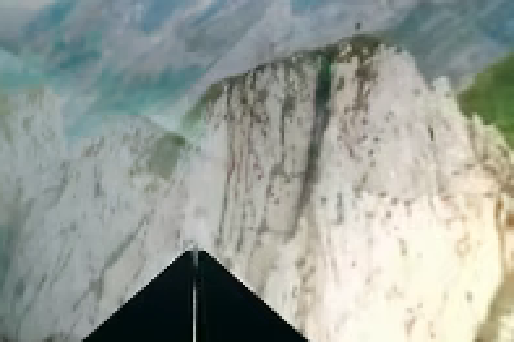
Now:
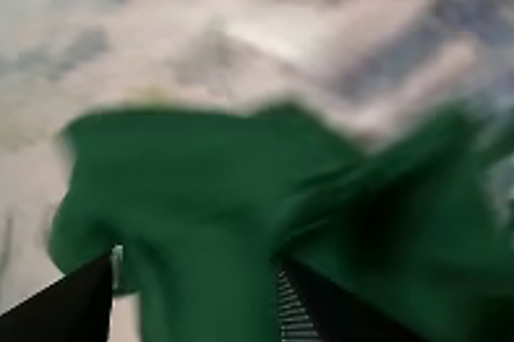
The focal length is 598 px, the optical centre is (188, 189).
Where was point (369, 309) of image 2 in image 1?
on the gripper
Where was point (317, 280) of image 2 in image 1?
on the gripper
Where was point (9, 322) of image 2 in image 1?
on the gripper
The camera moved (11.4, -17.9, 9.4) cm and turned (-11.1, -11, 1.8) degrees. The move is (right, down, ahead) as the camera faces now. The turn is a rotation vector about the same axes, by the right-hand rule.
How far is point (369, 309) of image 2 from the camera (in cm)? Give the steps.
Match in image 1: it moves with the camera, so can't triangulate
Estimated depth: about 15.5 cm
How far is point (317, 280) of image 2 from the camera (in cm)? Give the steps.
Match in image 1: it moves with the camera, so can't triangulate
Estimated depth: about 17.3 cm
